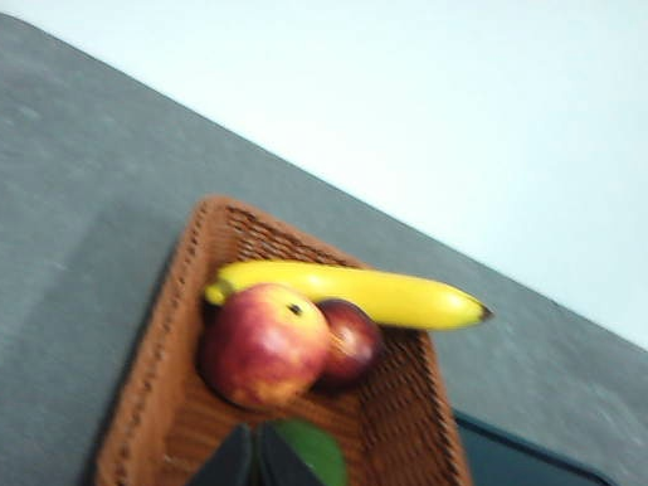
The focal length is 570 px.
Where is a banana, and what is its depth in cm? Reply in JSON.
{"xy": [359, 293], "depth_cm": 40.2}
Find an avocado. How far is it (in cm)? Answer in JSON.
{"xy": [320, 457], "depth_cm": 26.6}
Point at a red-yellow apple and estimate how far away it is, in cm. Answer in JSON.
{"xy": [264, 344], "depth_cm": 30.9}
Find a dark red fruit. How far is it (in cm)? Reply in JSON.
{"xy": [352, 341], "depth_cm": 36.2}
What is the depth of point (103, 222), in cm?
43.5
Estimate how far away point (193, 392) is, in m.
0.334
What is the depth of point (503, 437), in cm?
48.7
